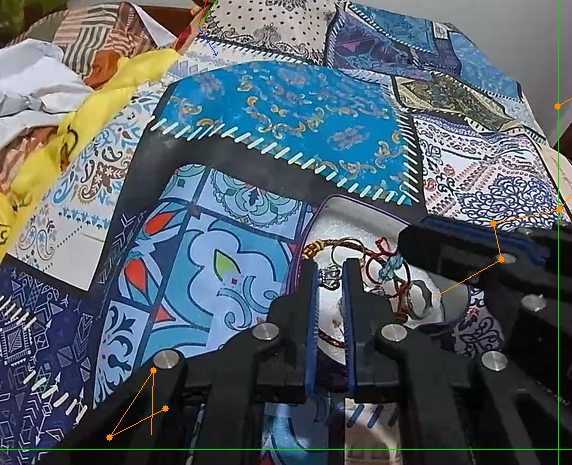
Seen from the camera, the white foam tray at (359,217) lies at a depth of 7.2 in.
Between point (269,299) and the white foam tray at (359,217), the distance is 2.7 in.
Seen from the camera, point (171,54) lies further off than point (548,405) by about 14.8 in.
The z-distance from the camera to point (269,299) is 6.8 in.
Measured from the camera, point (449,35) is 25.6 in away.
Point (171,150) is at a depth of 8.3 in.
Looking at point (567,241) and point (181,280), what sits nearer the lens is point (567,241).
